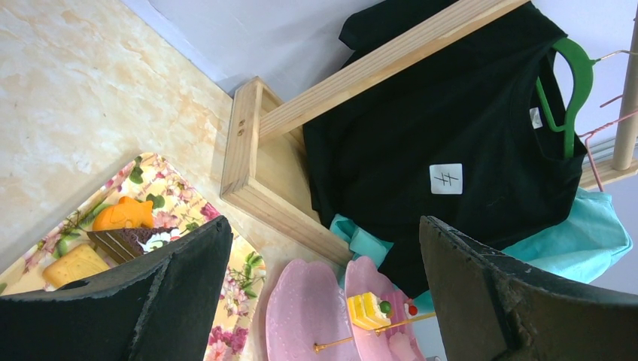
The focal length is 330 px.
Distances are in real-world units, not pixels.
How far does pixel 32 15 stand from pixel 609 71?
2.627 feet

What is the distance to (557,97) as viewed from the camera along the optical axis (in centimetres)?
46.2

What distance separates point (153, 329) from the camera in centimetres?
8.2

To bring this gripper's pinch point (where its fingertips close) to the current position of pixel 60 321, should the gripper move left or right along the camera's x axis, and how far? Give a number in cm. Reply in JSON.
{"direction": "left", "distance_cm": 4.4}

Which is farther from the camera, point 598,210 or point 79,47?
point 598,210

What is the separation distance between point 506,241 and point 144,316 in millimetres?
521

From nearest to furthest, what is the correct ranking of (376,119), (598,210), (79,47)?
1. (79,47)
2. (598,210)
3. (376,119)

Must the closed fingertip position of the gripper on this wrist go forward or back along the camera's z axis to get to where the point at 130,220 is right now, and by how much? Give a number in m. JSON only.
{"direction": "forward", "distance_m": 0.146}

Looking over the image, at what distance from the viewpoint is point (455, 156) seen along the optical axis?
513 mm

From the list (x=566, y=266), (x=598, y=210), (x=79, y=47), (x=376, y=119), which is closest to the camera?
(x=79, y=47)

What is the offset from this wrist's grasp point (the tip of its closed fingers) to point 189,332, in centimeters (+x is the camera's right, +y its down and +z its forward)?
(-4.3, 3.0, -4.5)

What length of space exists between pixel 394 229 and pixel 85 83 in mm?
487

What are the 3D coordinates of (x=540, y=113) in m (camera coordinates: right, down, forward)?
(0.322, -0.100, 0.479)

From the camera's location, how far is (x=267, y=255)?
18.73 inches

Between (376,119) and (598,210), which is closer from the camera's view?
(598,210)

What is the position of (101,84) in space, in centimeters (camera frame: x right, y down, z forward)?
(-24.2, -10.4, 34.9)

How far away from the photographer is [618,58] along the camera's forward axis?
53.0 centimetres

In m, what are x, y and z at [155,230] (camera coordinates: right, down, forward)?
(-0.147, 0.043, 0.281)

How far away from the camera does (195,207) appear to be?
1.269 ft

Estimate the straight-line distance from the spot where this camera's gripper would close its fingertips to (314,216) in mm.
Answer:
495

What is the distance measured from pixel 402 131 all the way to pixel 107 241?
0.46 meters

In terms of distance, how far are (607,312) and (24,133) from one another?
37.0cm

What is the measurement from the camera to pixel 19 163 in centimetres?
25.6

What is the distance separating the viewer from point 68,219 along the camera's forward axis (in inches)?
10.01

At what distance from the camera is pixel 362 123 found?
618mm

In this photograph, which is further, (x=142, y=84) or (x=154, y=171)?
(x=142, y=84)

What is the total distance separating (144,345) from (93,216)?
261 millimetres
